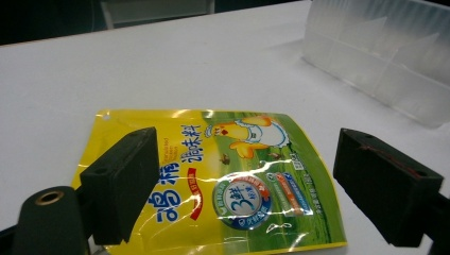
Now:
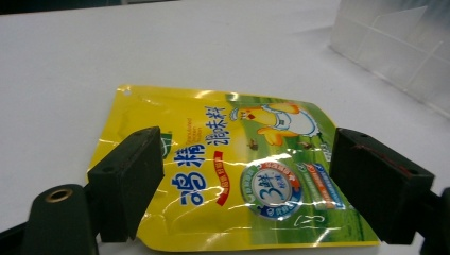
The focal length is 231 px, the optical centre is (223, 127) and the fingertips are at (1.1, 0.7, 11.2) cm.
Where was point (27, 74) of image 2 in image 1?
[8, 105]
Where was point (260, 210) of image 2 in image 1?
[232, 222]
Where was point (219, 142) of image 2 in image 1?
[192, 160]
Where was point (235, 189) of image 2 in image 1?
[207, 204]
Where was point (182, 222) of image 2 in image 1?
[158, 239]
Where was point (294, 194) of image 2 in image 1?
[264, 204]
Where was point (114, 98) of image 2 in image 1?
[93, 123]
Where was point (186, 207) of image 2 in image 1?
[161, 224]
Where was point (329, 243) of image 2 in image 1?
[299, 248]
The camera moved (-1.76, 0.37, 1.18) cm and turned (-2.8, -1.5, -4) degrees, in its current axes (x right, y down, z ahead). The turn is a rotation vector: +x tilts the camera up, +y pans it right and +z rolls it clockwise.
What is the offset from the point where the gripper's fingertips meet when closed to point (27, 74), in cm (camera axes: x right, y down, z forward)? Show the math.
Match in image 1: (8, 105)
Lens distortion: small
Corrected for the turn = (8, 105) rotated by (2.8, 1.5, 4) degrees = (20, 80)
Shift in x = 20 - 27 = -7 px, too small to triangulate
Depth ≈ 24.1 cm
Right of the camera ≈ -20.8 cm
Down from the camera ≈ -5.5 cm
Offset = (right, down, depth) - fingertips = (-20.8, -5.5, 24.1) - (1.1, 0.7, 11.2) = (-21.9, -6.2, 12.9) cm
If I closed now, would that point be between the fingertips? no
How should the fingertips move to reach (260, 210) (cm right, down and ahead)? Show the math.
Match in image 1: (232, 222)
Lens distortion: small
Corrected for the turn = (232, 222) rotated by (2.8, 1.5, 4) degrees = (232, 210)
Shift in x = 232 - 260 = -28 px
Pixels from centre = 232 - 223 = 9 px
Depth = (focal length · move right - pixels from centre · move ahead) / shift = (231 · (-1.76) - 9 · 1.18) / (-28) = (-406.56 - 10.62) / (-28) = -417.18 / (-28) = 14.9 cm
Right of the camera = (x - centre x) · depth / focal length = (260 - 223) · 14.9 / 231 = 2.4 cm
Down from the camera = (y - centre y) · depth / focal length = (210 - 127) · 14.9 / 231 = 5.4 cm
Offset = (right, down, depth) - fingertips = (2.4, 5.4, 14.9) - (1.1, 0.7, 11.2) = (1.3, 4.7, 3.7) cm
If I closed now, would that point be between the fingertips? no
